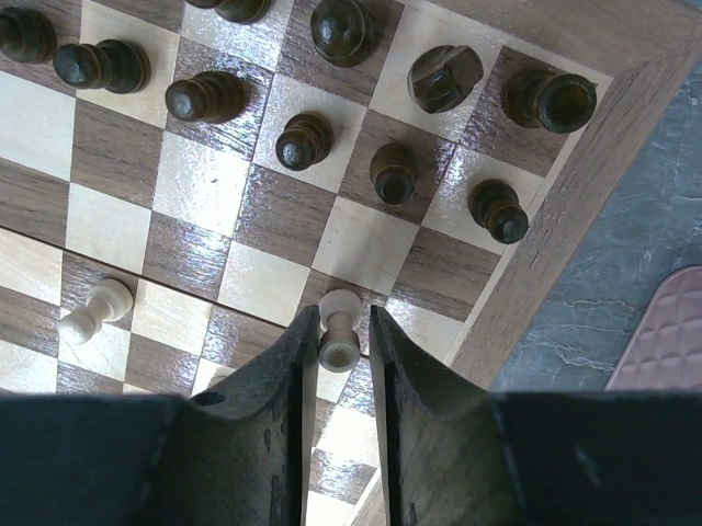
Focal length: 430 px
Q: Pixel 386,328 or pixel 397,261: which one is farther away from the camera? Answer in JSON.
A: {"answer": "pixel 397,261"}
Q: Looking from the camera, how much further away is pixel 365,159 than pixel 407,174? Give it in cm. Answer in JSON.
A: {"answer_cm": 2.4}
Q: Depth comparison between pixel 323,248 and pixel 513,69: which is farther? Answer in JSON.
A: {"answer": "pixel 323,248"}
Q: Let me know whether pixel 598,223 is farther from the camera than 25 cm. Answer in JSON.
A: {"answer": false}
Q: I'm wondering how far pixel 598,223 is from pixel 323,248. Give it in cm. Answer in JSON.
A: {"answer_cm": 10.9}
